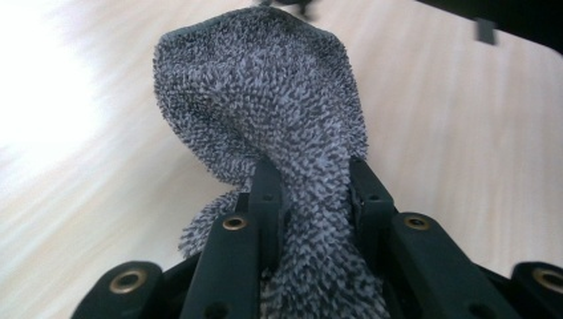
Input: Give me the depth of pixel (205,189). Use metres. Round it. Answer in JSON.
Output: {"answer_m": 0.17}
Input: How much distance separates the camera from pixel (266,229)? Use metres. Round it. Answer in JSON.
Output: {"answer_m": 0.08}
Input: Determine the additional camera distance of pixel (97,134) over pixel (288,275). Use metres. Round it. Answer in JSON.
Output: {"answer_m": 0.11}
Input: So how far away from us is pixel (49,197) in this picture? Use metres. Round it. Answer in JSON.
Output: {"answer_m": 0.16}
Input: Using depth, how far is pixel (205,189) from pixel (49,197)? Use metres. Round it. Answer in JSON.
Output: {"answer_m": 0.08}
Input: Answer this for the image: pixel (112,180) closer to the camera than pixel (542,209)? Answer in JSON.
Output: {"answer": true}
